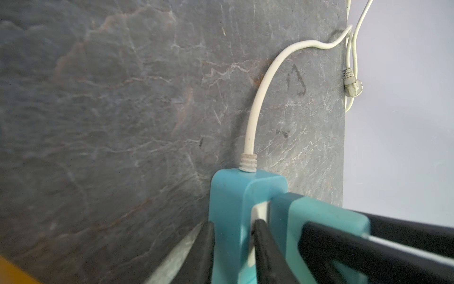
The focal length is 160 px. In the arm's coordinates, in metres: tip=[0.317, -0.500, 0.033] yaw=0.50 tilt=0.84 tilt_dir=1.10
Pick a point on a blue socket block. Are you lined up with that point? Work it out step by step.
Blue socket block: at (240, 189)
Spot straight below the gripper: (228, 231)
Gap right in the picture ≈ 0.004 m
Gap up in the picture ≈ 0.024 m
Picture right, in the arm's axes = (cos(yaw), sin(yaw)) = (cos(0.50), sin(0.50)) = (0.878, 0.479)
Picture up, in the arm's axes = (-sin(yaw), cos(yaw)) = (-0.479, 0.878)
Move = gap right × picture right + gap up × picture up = 0.004 × (0.878, 0.479) + 0.024 × (-0.479, 0.878) = (-0.008, 0.023) m
Target = tip + move = (0.317, -0.500) + (-0.008, 0.023) = (0.309, -0.477) m
Length of the move = √((-0.008)² + 0.023²) = 0.024 m
Lined up (within 0.02 m)? 0.024 ≥ 0.02, so no
